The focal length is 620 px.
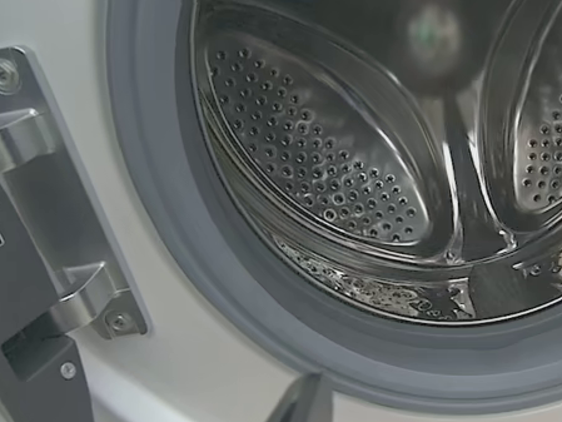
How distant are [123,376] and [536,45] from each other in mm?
444

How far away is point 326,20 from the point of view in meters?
0.598

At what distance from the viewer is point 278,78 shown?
622 millimetres

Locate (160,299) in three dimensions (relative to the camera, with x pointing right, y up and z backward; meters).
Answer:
(-0.057, -0.045, -0.325)

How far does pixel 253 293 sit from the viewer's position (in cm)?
31.8

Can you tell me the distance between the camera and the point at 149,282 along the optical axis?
321 millimetres

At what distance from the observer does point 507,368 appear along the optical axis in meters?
0.314

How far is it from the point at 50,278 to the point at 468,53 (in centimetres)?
43.4

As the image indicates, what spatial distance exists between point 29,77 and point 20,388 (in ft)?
0.398

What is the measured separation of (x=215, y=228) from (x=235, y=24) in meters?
0.345

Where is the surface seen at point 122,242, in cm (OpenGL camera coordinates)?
(-7.1, -1.6, -31.3)

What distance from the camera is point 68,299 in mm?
288

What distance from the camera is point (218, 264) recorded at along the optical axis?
0.313 meters

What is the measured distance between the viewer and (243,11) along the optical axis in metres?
0.600

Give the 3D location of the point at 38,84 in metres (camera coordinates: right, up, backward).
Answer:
(-0.093, 0.048, -0.281)

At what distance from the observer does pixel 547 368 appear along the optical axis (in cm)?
30.5
